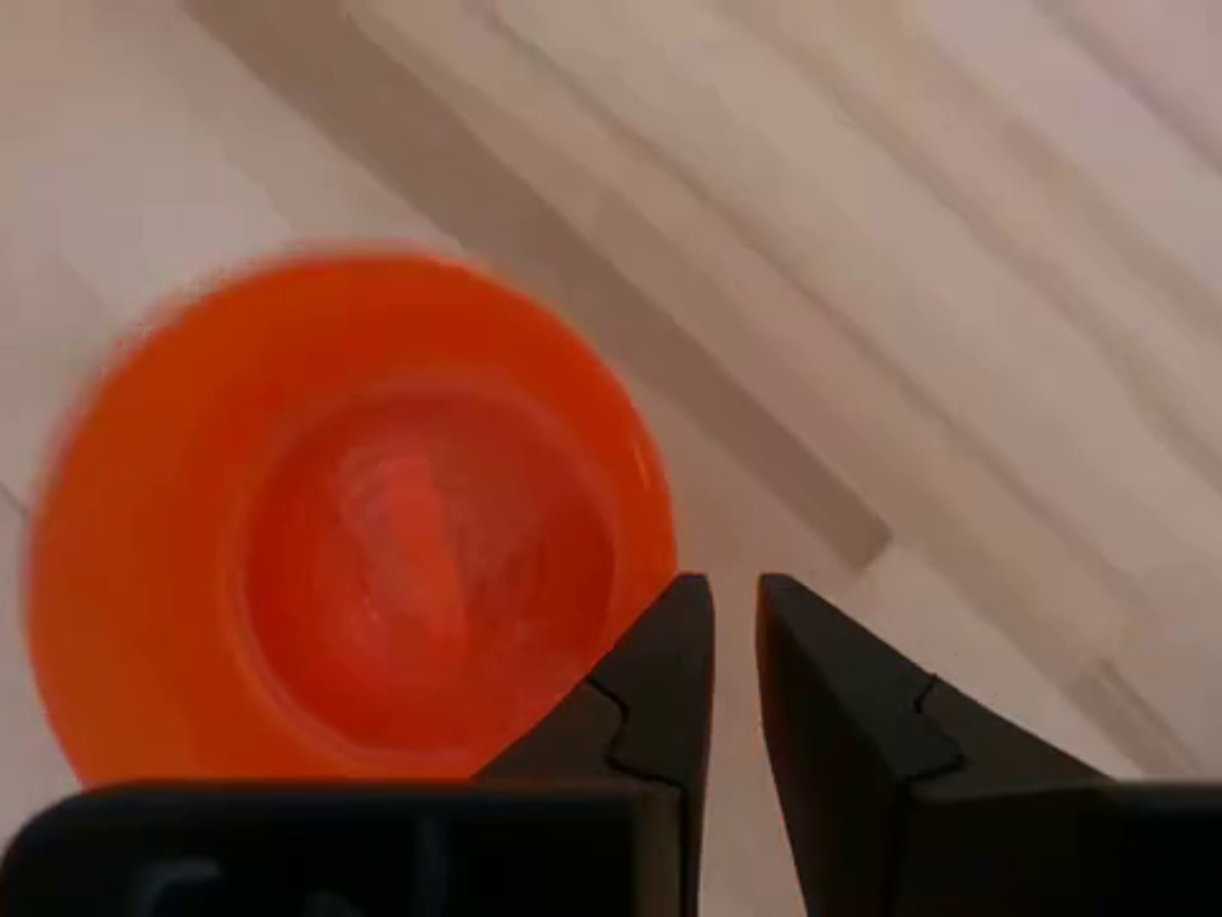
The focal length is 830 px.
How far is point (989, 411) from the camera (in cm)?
19.1
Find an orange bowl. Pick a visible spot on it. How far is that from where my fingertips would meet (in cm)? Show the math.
Where the fingertips would meet: at (747, 604), depth ≈ 10.9 cm
Orange bowl: at (352, 551), depth ≈ 19.1 cm
Forward = object depth - fingertip depth = 19.1 - 10.9 = 8.2 cm
Right of the fingertips ≈ -8.3 cm
Down from the fingertips ≈ 0.2 cm
Total distance = √(forward² + right² + down²) = √(8.2² + (-8.3)² + 0.2²) = 11.7 cm
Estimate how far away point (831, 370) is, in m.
0.192
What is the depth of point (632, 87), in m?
0.198
